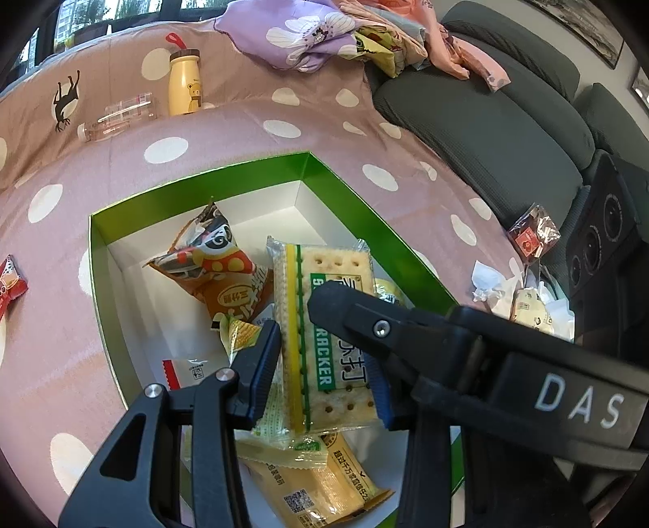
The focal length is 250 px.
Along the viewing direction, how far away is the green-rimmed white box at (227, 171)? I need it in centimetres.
About 18.3 cm.

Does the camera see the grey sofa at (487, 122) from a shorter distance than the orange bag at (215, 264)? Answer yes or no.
No.

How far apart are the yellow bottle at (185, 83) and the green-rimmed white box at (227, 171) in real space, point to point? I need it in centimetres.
About 34.6 cm.

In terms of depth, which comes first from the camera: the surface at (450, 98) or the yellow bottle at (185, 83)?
The yellow bottle at (185, 83).

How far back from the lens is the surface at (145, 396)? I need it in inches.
About 2.2 in.

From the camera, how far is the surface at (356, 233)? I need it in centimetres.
About 22.0 cm.

